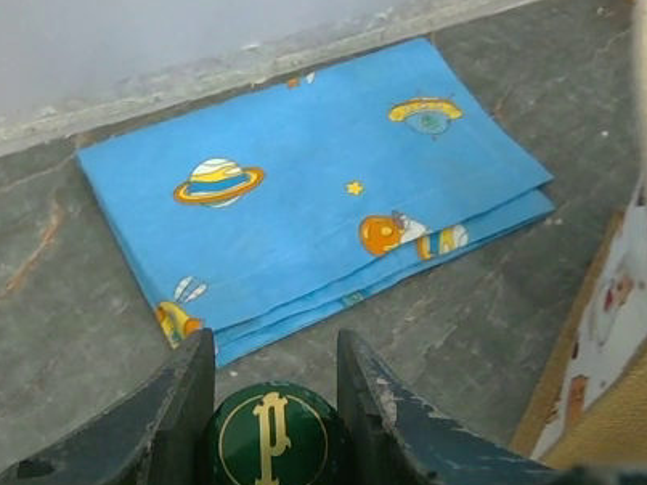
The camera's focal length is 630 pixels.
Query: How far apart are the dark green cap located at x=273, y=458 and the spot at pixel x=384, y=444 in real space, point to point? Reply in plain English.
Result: The Euclidean distance from the dark green cap located at x=273, y=458 to the spot at pixel x=384, y=444 measures 2.2cm.
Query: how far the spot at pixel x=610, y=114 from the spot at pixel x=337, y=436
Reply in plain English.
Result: The actual distance between the spot at pixel x=610, y=114 and the spot at pixel x=337, y=436 is close to 48.6cm.
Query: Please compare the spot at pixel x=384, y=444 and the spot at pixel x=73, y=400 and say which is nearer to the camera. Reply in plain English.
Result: Between the spot at pixel x=384, y=444 and the spot at pixel x=73, y=400, the one closer to the camera is the spot at pixel x=384, y=444.
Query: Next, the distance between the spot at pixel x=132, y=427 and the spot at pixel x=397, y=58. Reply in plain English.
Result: distance from the spot at pixel x=132, y=427 to the spot at pixel x=397, y=58 is roughly 45.5cm
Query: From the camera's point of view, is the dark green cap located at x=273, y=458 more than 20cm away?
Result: no
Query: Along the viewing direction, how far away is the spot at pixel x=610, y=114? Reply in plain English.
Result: In this image, the depth of the spot at pixel x=610, y=114 is roughly 50.1cm.
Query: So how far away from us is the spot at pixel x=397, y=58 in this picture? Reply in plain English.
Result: Along the camera's viewing axis, the spot at pixel x=397, y=58 is 50.1cm out.
